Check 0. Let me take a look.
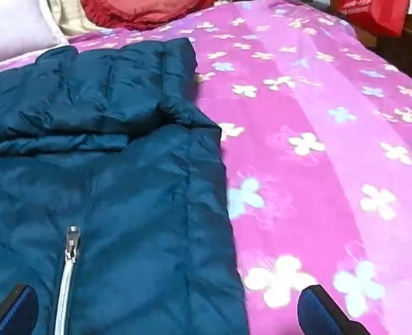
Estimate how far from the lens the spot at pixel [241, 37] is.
62.6 cm
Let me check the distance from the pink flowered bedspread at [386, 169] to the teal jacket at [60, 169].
29.9 cm
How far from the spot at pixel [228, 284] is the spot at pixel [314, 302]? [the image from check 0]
6.6 cm
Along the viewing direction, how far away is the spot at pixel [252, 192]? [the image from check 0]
24.4 cm
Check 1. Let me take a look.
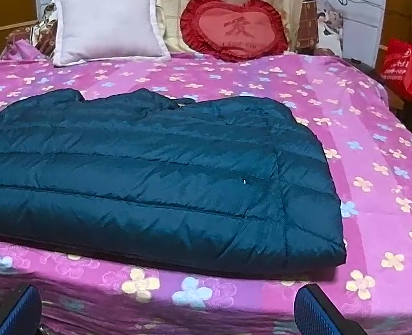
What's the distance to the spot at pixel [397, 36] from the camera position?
125.8 cm
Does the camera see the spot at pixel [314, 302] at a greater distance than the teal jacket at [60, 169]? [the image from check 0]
no
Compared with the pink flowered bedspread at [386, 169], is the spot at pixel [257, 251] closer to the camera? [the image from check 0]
yes
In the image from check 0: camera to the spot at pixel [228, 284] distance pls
15.4 cm
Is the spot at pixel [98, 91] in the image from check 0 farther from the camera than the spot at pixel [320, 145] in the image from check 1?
no
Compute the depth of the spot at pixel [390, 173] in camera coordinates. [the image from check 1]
51.1 cm
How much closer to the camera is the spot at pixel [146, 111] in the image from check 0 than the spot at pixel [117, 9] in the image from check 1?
77.0 cm
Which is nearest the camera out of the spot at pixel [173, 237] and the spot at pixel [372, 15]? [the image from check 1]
the spot at pixel [173, 237]
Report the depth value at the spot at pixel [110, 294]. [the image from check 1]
30.3 cm
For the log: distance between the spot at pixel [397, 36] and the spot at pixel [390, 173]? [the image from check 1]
120.3 cm
